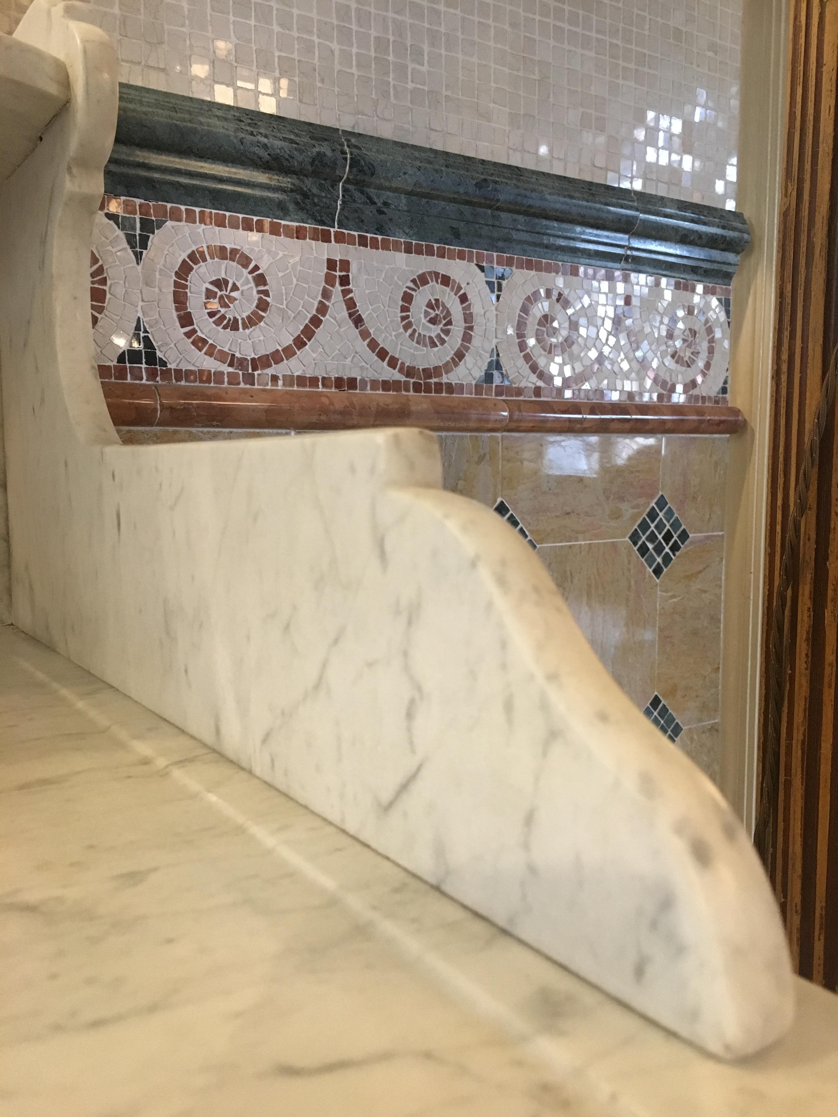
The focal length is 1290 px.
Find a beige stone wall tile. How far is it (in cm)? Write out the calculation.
Location: (690, 631)
Edge pixels: (686, 725), (697, 537)
Size in the image = sqrt((697 - 686)^2 + (725 - 537)^2) = 188 px
True size: about 15.7 cm
Depth = focal length * true size / size in the image = 1290 * 15.7 / 188 = 107.7 cm
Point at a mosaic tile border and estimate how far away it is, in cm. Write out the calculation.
Location: (387, 312)
Edge pixels: (92, 281), (726, 347)
Size in the image = sqrt((726 - 92)^2 + (347 - 281)^2) = 637 px
True size: about 44.1 cm
Depth = focal length * true size / size in the image = 1290 * 44.1 / 637 = 89.3 cm
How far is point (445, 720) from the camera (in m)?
0.458
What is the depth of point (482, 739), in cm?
44.7
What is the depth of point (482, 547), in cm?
44.6
